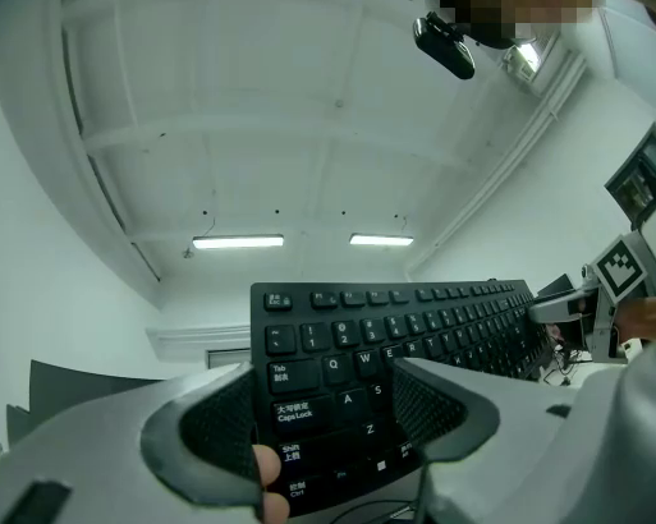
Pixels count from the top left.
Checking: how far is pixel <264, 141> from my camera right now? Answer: 2.02 metres
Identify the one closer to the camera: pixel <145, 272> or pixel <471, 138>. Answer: pixel <471, 138>
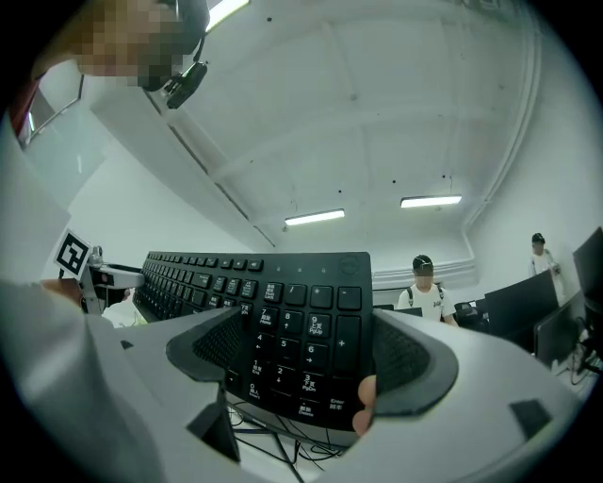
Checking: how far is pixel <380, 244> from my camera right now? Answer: 3.30 metres
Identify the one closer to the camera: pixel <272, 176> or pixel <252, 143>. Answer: pixel <252, 143>
